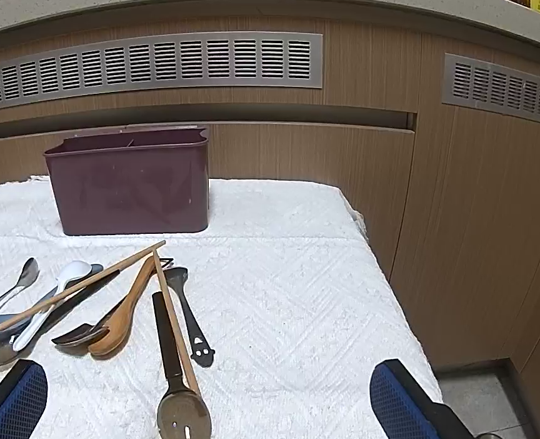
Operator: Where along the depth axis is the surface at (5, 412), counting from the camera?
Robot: 0.067 metres
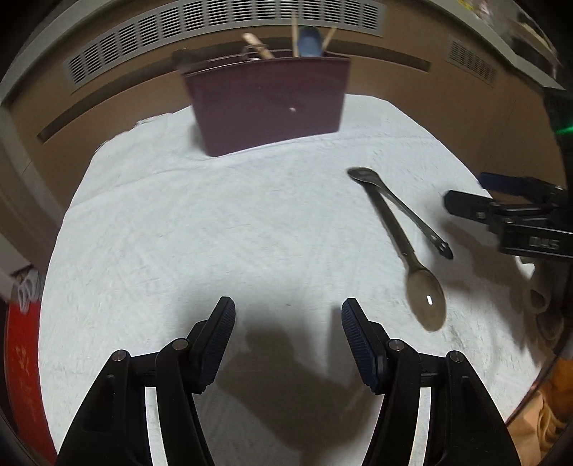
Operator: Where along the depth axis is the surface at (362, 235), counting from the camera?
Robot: 0.155 metres
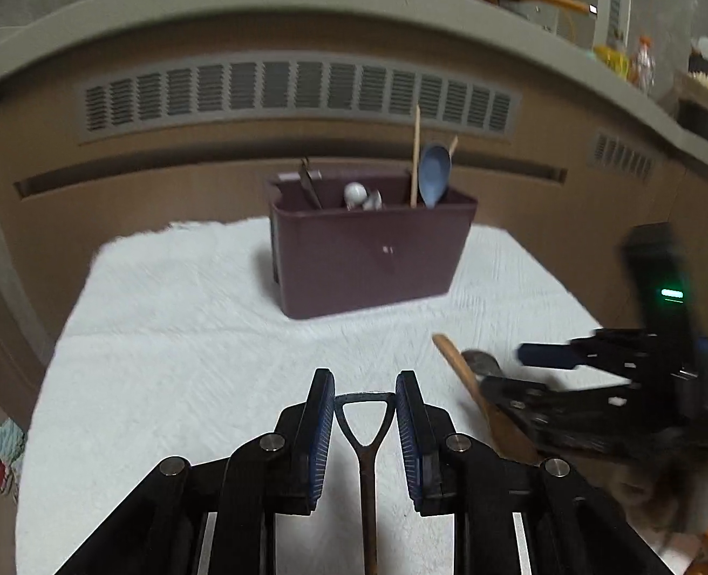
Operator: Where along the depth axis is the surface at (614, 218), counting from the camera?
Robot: 0.565 metres
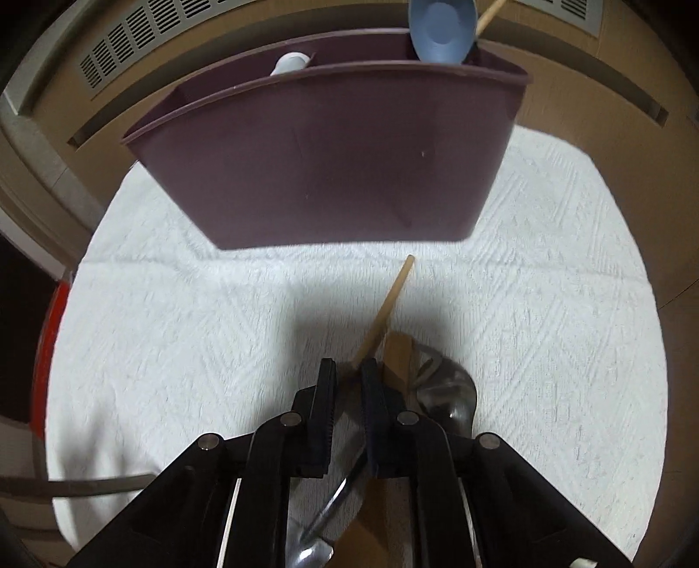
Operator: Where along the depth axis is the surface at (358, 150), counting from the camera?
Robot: 0.097 metres
